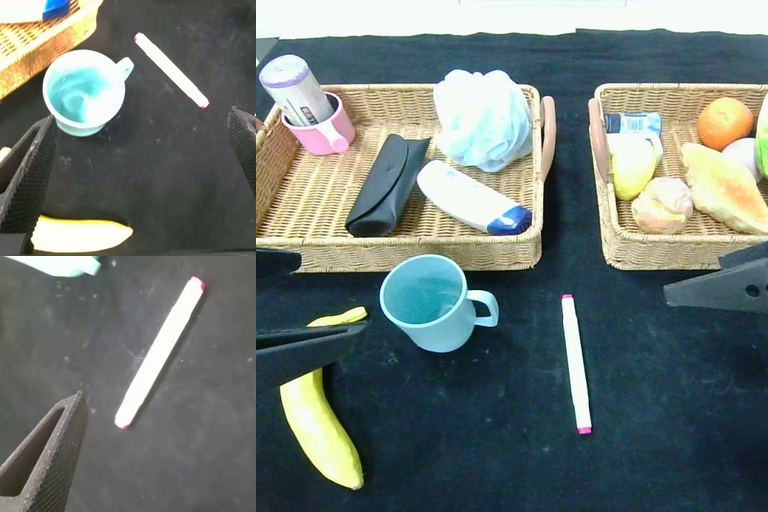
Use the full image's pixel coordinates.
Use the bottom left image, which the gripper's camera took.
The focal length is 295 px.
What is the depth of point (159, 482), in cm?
29.5
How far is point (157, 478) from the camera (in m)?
0.29
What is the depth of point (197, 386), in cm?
26.7
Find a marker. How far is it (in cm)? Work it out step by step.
Pixel: (158, 352)
Opposite edges: (118, 426), (199, 279)
Size in the image = √((199 - 118)² + (426 - 279)²) = 168 px
Actual size ≈ 15.4 cm
Distance from the camera = focal length · actual size / size in the image = 295 · 15.4 / 168 = 27.0 cm
